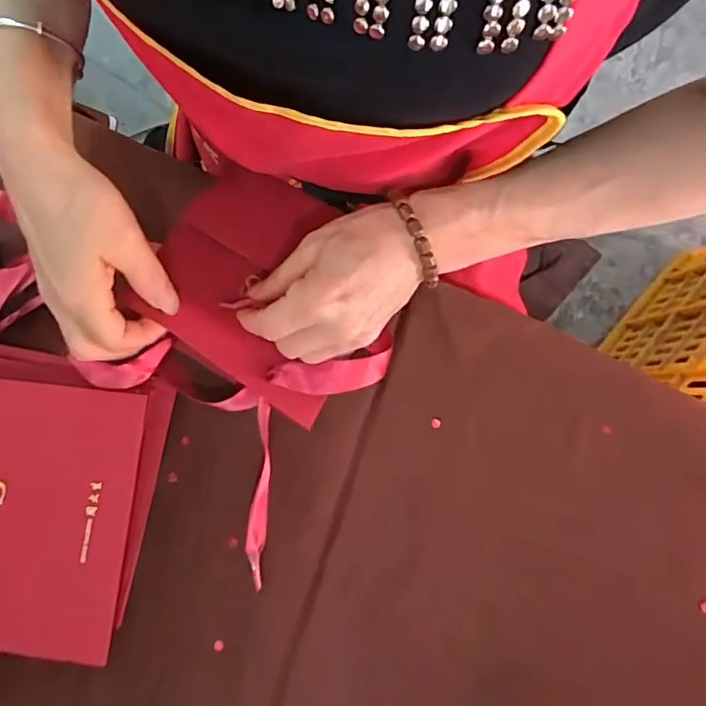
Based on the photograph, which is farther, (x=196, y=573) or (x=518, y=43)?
(x=196, y=573)

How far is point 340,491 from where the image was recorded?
0.342 meters

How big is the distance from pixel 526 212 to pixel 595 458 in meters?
0.159

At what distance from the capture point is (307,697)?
1.089 ft

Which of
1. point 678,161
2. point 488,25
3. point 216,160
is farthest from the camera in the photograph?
point 216,160

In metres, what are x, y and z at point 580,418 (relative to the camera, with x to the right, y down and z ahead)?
(0.133, 0.034, 0.355)

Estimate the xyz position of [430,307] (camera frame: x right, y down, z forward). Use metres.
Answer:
(0.047, -0.033, 0.348)

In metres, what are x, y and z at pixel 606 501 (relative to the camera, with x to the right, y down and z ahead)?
(0.141, 0.079, 0.351)

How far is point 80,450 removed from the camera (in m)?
0.306

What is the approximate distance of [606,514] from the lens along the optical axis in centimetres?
35.0

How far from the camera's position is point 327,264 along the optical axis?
273 millimetres

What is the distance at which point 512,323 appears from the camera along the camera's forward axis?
35.6 cm

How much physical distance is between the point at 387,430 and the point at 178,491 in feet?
0.441

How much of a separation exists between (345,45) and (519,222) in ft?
0.498

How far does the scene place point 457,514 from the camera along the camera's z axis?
1.138 feet

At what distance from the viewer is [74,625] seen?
29.3cm

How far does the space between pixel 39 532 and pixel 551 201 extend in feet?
1.081

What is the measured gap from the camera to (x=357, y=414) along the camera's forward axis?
0.348 m

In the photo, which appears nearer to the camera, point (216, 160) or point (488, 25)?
point (488, 25)

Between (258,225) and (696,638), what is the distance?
1.102ft

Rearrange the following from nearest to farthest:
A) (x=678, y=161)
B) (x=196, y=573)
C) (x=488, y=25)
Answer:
(x=488, y=25) → (x=678, y=161) → (x=196, y=573)

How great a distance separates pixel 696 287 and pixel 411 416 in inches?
24.79

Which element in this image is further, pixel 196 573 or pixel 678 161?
pixel 196 573
